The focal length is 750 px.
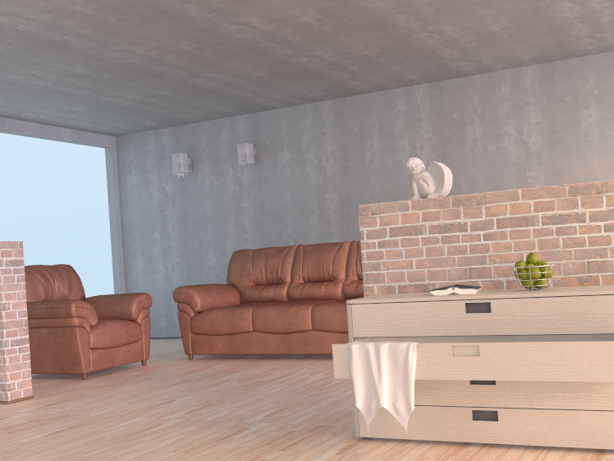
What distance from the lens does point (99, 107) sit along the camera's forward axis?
299 inches

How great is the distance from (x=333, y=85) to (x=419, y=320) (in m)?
4.54

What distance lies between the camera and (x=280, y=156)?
8.16 metres

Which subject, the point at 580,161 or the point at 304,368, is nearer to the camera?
the point at 304,368

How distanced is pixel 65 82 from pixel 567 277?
486cm

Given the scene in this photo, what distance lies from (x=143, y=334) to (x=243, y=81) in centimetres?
244

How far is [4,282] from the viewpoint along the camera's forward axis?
4944mm

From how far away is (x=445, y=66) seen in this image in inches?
267

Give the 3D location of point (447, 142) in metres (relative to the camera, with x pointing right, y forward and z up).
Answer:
(1.37, 7.28, 0.85)

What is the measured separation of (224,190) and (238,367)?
3.04m

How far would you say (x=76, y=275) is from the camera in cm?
674

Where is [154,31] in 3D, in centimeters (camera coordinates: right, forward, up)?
(-106, 535, 139)

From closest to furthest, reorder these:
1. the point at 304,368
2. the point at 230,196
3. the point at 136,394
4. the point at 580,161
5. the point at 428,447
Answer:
the point at 428,447, the point at 136,394, the point at 304,368, the point at 580,161, the point at 230,196

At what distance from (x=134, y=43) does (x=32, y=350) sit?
2.52 m

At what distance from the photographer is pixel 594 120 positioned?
6.64 meters

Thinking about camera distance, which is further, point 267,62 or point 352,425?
point 267,62

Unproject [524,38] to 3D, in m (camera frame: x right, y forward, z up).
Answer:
(1.75, 6.03, 1.54)

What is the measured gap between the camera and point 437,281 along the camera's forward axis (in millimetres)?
3526

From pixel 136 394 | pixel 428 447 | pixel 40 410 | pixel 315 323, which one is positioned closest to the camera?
pixel 428 447

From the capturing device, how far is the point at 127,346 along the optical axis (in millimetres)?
6223

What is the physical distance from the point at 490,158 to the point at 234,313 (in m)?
2.82

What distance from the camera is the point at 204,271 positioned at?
28.3ft

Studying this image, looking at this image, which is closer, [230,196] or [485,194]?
[485,194]
